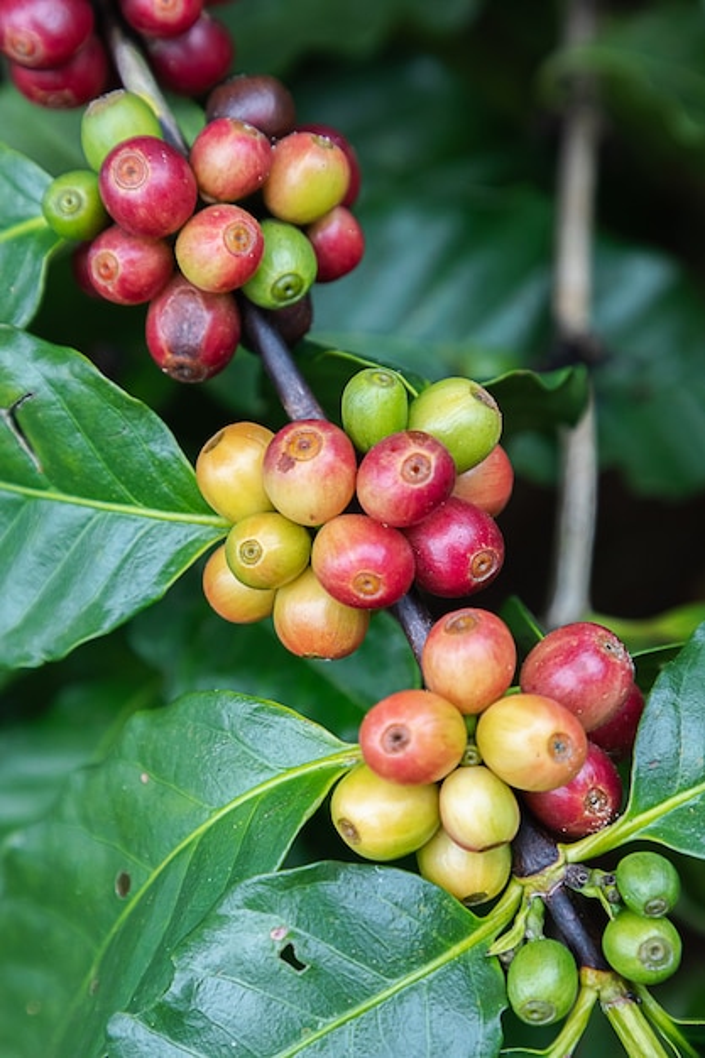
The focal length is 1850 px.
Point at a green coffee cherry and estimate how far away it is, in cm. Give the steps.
Pixel: (459, 418)
Edge pixels: (423, 389), (492, 447)
Span in the image = sqrt((492 - 423)^2 + (447 - 389)^2) = 90 px
Physical span ≈ 1.3 cm
Distance = focal length * physical span / span in the image = 1850 * 1.3 / 90 = 26.7 cm
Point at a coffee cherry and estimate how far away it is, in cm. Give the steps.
Pixel: (531, 741)
Edge pixels: (477, 722), (584, 761)
Span in the image = sqrt((584 - 477)^2 + (761 - 722)^2) = 114 px
Physical span ≈ 1.5 cm
Distance = focal length * physical span / span in the image = 1850 * 1.5 / 114 = 24.3 cm
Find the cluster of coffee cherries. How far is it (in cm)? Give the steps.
Pixel: (208, 217)
Edge pixels: (63, 237), (357, 190)
Span in the image = sqrt((357 - 63)^2 + (237 - 190)^2) = 298 px
Physical span ≈ 4.5 cm
Distance = focal length * physical span / span in the image = 1850 * 4.5 / 298 = 27.9 cm
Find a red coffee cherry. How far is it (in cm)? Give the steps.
Pixel: (580, 671)
Edge pixels: (530, 651), (629, 690)
Span in the image = sqrt((629 - 530)^2 + (690 - 651)^2) = 106 px
Physical span ≈ 1.5 cm
Distance = focal length * physical span / span in the image = 1850 * 1.5 / 106 = 26.2 cm
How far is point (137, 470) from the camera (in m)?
0.288
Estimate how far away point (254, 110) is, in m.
0.292
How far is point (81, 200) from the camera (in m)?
0.282
